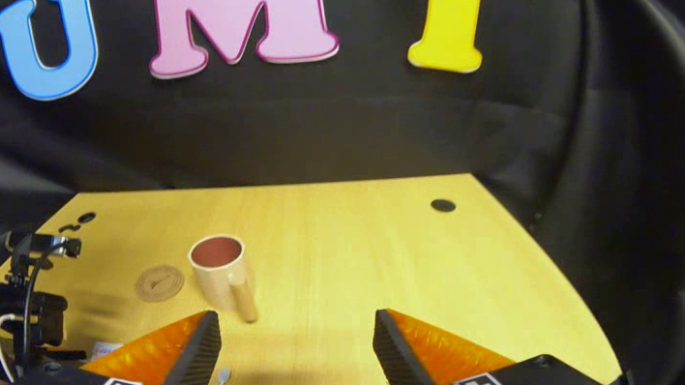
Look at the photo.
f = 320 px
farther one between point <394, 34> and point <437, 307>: point <394, 34>
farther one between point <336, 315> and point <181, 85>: point <181, 85>
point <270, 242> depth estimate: 53 cm
